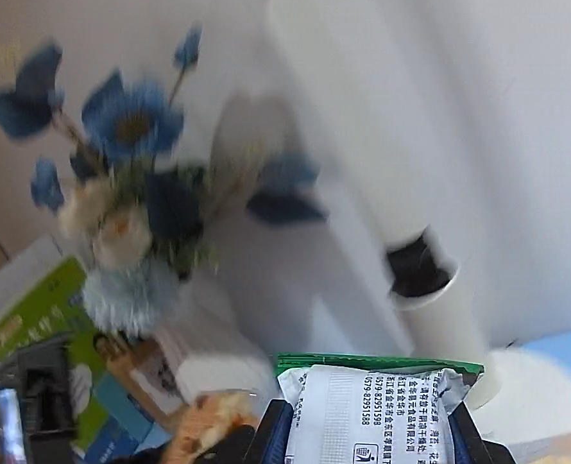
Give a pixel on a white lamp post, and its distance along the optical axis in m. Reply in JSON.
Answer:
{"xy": [430, 291], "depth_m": 0.213}

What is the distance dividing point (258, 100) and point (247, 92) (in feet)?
0.04

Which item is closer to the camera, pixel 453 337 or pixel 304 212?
pixel 453 337

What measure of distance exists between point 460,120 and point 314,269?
0.17 meters

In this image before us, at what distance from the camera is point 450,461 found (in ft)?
0.26

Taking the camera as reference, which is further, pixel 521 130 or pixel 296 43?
pixel 521 130

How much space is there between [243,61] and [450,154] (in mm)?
162

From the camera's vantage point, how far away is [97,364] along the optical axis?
46.1 centimetres

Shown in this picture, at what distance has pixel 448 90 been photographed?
0.22m

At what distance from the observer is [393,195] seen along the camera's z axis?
20.9cm

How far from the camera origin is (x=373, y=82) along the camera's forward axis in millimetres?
241

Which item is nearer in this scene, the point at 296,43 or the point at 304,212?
the point at 296,43

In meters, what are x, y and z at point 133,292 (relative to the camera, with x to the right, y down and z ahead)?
(-0.119, 0.042, 0.288)

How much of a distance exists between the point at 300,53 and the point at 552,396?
0.25 m

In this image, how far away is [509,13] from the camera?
18.2 centimetres

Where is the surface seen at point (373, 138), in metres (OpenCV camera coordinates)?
(0.044, -0.051, 0.203)

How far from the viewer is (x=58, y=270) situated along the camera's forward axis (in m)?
0.45

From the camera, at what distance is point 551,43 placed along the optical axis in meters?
0.18
